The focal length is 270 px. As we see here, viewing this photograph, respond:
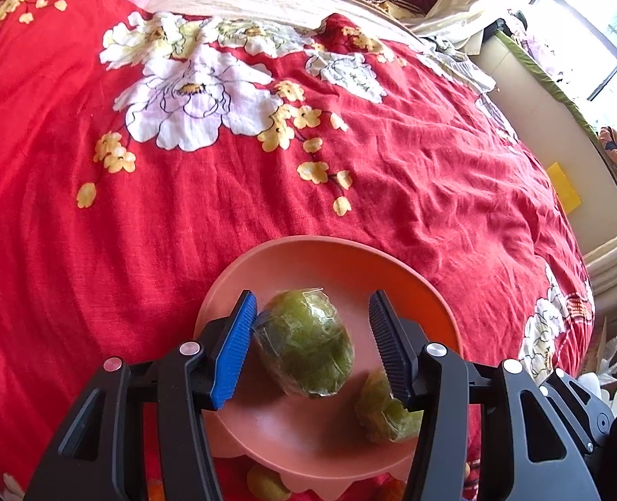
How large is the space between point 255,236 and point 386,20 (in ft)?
2.72

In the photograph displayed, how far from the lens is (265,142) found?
0.18 meters

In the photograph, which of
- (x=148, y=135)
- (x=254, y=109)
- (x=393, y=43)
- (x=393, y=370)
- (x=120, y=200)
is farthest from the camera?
(x=393, y=43)

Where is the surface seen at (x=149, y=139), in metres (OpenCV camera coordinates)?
(-0.113, -0.076, 0.156)

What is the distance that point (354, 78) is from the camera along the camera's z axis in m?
0.27

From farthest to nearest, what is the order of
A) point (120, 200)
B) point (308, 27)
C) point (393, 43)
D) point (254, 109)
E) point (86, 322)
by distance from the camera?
point (393, 43) → point (308, 27) → point (254, 109) → point (120, 200) → point (86, 322)

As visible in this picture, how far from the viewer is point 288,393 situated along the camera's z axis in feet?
0.37

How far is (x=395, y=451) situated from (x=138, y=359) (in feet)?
0.48

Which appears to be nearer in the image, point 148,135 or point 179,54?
point 148,135

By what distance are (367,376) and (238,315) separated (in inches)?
3.70

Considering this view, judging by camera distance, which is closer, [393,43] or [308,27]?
[308,27]

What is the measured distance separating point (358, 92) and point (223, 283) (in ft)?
0.81

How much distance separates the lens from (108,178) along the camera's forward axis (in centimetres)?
13.4

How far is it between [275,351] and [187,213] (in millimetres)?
96

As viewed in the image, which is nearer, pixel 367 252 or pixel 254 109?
pixel 367 252

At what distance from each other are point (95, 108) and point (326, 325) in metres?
0.25

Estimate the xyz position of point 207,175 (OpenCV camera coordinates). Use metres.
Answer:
(-0.066, -0.048, 0.164)

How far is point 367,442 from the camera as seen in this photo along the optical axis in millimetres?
125

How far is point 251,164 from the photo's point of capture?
178 mm

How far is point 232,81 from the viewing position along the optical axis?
0.20 meters

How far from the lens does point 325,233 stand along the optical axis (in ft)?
0.59

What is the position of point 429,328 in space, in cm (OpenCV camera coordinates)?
(7.7, 5.2, 15.8)

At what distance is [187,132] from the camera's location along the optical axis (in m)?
0.17
